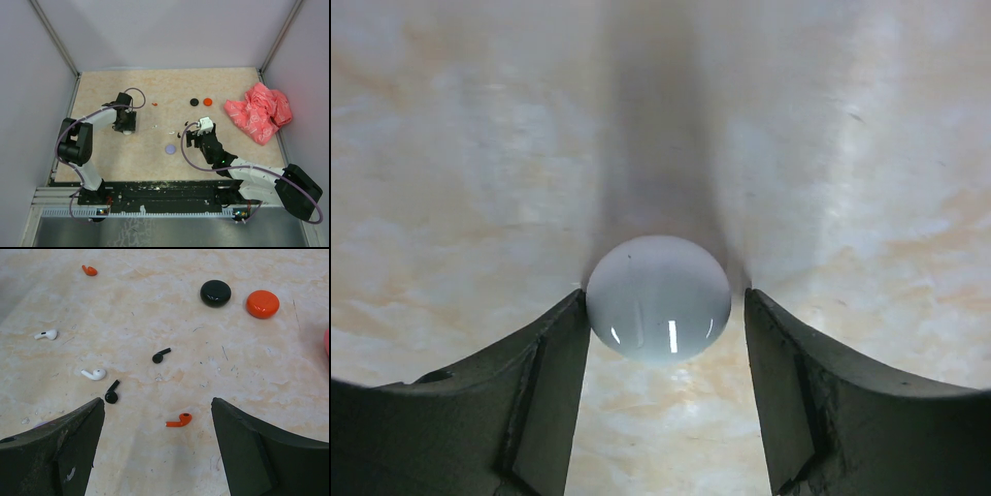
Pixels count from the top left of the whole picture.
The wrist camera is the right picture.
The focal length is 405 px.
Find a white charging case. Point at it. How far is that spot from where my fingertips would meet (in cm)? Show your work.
Where the fingertips would meet: pixel (668, 300), depth ≈ 14.9 cm
White charging case: pixel (658, 300), depth ≈ 12.7 cm
Forward = object depth − fingertip depth = 12.7 − 14.9 = -2.2 cm
Right of the fingertips ≈ -0.3 cm
Down from the fingertips ≈ -0.3 cm
Distance = √(forward² + right² + down²) = √((-2.2)² + (-0.3)² + (-0.3)²) = 2.2 cm
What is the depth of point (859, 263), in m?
0.14
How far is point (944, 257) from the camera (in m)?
0.14
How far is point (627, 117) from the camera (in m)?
0.12
